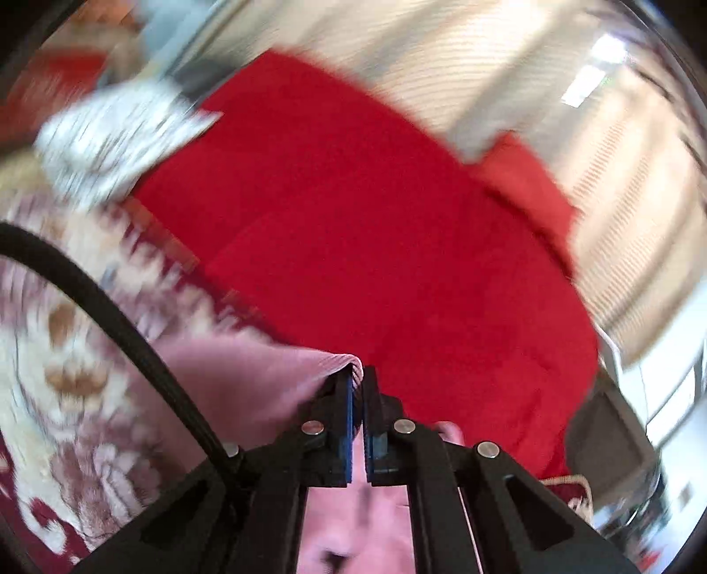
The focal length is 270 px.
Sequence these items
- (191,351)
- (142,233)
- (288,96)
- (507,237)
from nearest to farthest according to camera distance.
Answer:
(191,351) → (142,233) → (288,96) → (507,237)

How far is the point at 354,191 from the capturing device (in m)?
0.47

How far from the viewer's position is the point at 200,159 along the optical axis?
0.40 metres

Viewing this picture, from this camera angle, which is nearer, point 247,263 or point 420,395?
point 247,263

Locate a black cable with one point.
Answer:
(110, 318)

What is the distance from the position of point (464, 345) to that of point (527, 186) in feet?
1.53

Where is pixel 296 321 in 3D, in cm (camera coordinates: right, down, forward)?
(-8.9, 2.9, 42.5)

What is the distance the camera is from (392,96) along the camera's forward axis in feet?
2.02

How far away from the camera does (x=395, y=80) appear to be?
58.9 centimetres

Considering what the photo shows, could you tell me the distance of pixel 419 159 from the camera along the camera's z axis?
497 mm

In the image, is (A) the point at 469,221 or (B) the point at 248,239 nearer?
(B) the point at 248,239

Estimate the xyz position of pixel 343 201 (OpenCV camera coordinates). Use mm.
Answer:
(-15, -182, 460)

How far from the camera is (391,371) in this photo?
46.0 centimetres

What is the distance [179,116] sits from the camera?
1.247 feet

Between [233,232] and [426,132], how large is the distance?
1.535 feet

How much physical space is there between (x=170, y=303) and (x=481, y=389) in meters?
0.56

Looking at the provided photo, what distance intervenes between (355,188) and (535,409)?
2.123ft

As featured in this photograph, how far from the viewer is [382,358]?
1.503ft

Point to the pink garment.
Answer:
(247, 375)
